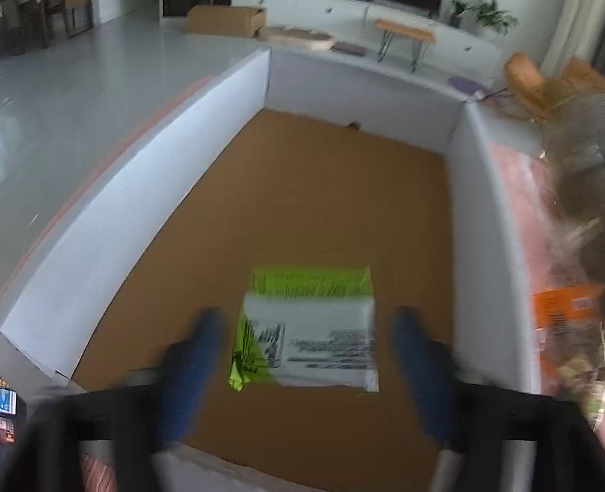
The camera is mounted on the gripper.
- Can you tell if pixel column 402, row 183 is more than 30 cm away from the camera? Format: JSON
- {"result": true}
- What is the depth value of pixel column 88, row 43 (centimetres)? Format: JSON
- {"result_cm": 227.7}
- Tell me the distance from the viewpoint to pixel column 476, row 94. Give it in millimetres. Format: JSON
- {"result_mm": 1802}
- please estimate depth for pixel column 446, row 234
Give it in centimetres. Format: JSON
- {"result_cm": 35.0}
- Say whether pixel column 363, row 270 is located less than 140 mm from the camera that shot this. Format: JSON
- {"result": false}
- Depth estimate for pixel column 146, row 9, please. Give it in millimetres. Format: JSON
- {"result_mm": 2908}
